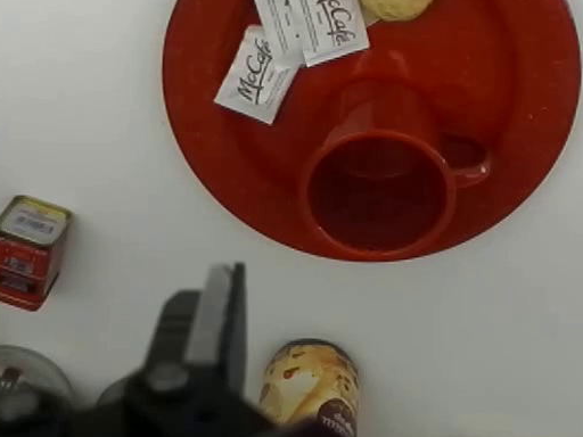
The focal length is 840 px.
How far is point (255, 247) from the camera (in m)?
0.593
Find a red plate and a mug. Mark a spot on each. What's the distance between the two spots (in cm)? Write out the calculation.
Red plate: pixel (517, 46), depth ≈ 48.2 cm
Mug: pixel (380, 187), depth ≈ 51.7 cm
Offset in the image plane ≈ 11.1 cm
Depth offset = 51.7 − 48.2 = 3.5 cm
Total distance = √(offset in the image plane² + depth offset²) = √(11.1² + 3.5²) = 11.6 cm
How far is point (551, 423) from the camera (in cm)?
66.6
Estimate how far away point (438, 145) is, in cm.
47.0
